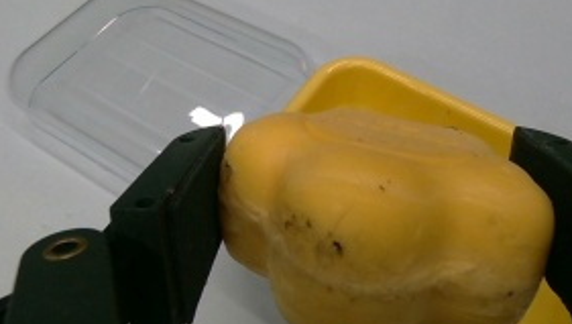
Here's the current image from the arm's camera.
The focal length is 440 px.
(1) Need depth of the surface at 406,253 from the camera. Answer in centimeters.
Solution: Roughly 6.7 centimeters from the viewpoint.
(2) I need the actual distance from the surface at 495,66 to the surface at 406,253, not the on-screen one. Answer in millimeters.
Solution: About 190 millimeters.
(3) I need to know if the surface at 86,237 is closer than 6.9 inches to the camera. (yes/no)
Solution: Yes.
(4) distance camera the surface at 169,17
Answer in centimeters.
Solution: It's roughly 25.6 centimeters from the lens.
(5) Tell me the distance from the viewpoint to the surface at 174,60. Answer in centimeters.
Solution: Somewhere near 24.0 centimeters.
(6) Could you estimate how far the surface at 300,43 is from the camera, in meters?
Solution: About 0.239 meters.
